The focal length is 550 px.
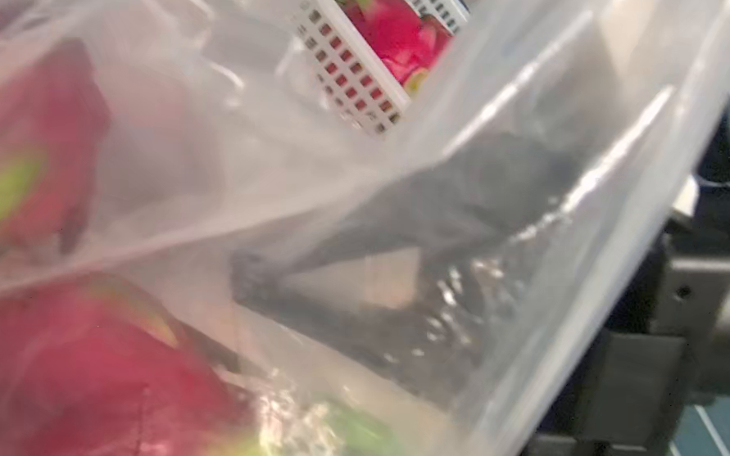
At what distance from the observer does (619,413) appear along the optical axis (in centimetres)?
14.5

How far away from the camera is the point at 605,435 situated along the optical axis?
147 millimetres

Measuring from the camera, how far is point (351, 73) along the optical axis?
38.1 cm

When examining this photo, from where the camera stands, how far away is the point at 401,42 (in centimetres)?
49.3

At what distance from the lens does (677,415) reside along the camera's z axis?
0.487 ft
